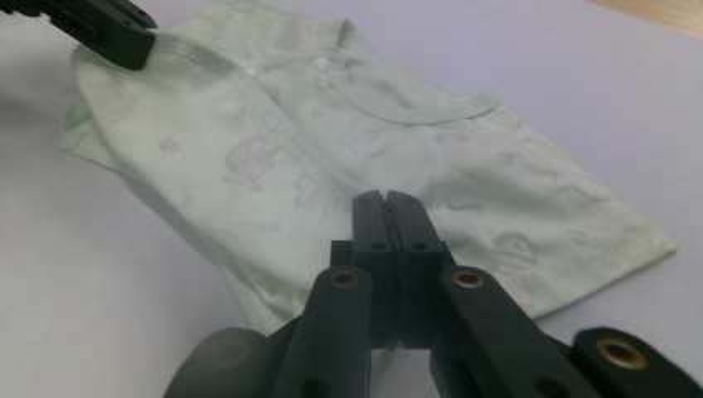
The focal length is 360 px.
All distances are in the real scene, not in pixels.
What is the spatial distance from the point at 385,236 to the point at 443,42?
0.659 feet

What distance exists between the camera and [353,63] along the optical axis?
220mm

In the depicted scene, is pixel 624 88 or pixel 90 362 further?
pixel 624 88

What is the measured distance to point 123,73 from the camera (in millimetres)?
195

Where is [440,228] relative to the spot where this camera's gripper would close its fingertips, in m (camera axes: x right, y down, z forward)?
(0.028, 0.006, 0.035)

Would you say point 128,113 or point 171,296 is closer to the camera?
point 171,296

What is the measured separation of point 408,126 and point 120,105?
0.15 m

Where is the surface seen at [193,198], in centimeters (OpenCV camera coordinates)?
(-7.1, 0.0, 16.1)

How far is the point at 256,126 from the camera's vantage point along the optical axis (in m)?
0.18

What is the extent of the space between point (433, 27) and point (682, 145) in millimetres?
160

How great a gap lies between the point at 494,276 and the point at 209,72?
17.0 cm

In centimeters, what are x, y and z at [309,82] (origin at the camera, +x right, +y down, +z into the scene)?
(-2.4, -6.7, 20.9)

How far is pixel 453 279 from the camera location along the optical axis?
0.230ft

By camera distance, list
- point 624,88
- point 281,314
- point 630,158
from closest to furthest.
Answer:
point 281,314
point 630,158
point 624,88

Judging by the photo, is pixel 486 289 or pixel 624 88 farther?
pixel 624 88

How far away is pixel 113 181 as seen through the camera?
18.0cm

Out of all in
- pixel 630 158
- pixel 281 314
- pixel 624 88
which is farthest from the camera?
pixel 624 88

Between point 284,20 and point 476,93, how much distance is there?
0.15m

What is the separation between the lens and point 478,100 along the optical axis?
20.5 centimetres

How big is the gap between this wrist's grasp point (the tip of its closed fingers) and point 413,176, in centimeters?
6.2

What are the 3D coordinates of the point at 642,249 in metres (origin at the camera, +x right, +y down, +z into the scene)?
(0.122, 0.021, 0.149)

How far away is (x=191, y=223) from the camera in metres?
0.16

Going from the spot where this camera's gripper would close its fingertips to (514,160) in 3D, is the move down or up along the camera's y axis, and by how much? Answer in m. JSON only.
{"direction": "up", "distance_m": 0.024}

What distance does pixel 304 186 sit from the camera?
0.16m

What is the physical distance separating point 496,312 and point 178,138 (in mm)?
172

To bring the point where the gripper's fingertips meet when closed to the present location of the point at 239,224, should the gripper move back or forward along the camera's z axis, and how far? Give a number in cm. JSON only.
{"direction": "forward", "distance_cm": 3.0}

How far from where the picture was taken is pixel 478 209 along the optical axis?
0.16 meters
